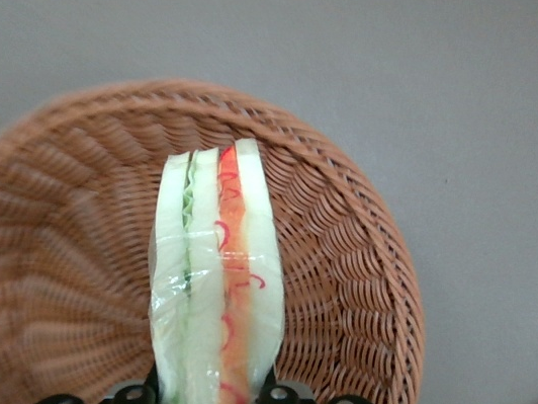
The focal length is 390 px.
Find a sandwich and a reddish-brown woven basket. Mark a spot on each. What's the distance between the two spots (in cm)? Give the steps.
Sandwich: at (215, 294), depth ≈ 13.6 cm
Reddish-brown woven basket: at (54, 252), depth ≈ 26.3 cm
Offset across the image ≈ 12.0 cm
Depth offset = 26.3 − 13.6 = 12.7 cm
Total distance = √(offset across the image² + depth offset²) = √(12.0² + 12.7²) = 17.5 cm
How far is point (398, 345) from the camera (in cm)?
21.7
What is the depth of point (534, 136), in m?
0.266
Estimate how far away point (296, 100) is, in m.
0.265
